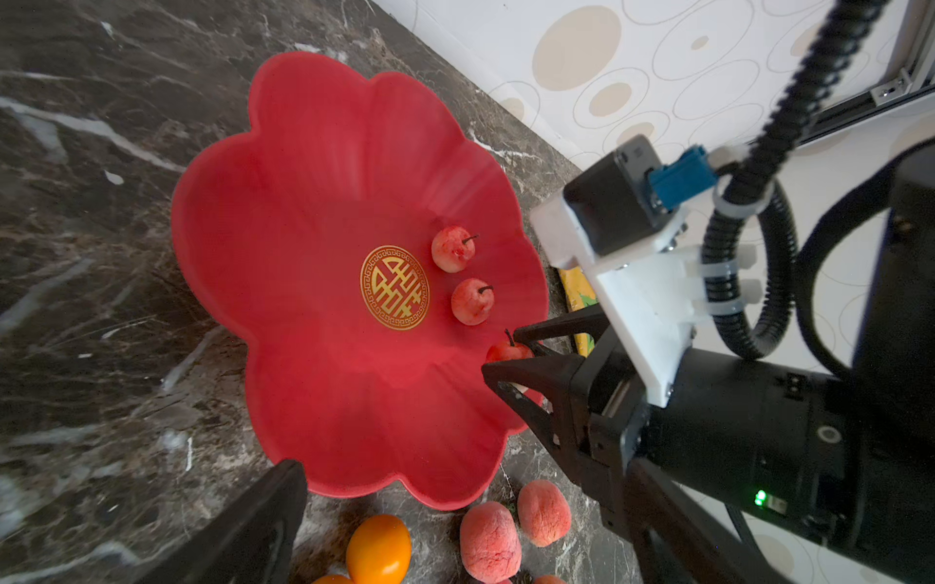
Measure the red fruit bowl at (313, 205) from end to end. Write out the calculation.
Real size ~ 23.4 cm
Opposite edges: (269, 59), (470, 501)
Apparent size = sqrt((470 - 269)**2 + (501 - 59)**2) = 486 px
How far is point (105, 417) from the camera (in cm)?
12.8
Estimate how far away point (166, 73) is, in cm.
16.9
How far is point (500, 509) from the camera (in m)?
0.222
